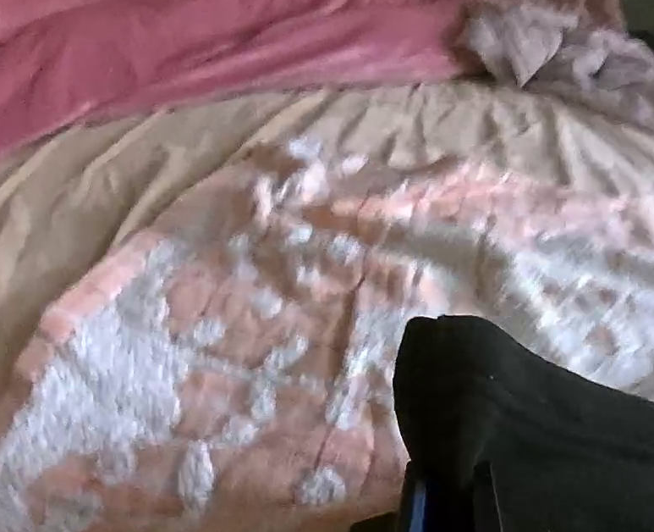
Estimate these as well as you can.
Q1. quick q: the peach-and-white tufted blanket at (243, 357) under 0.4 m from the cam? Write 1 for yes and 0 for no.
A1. 1

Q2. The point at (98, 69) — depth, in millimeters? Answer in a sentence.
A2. The camera is separated from the point at (98, 69) by 535 mm.

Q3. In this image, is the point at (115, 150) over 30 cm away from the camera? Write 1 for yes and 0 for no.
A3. 1

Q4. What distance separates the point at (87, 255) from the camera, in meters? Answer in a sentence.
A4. From where the picture was taken, the point at (87, 255) is about 0.320 m away.

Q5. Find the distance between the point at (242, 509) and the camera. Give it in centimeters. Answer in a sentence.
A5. The camera sees the point at (242, 509) at a depth of 16.9 cm.

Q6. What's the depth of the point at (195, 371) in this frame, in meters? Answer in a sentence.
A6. Measured from the camera, the point at (195, 371) is 0.234 m away.

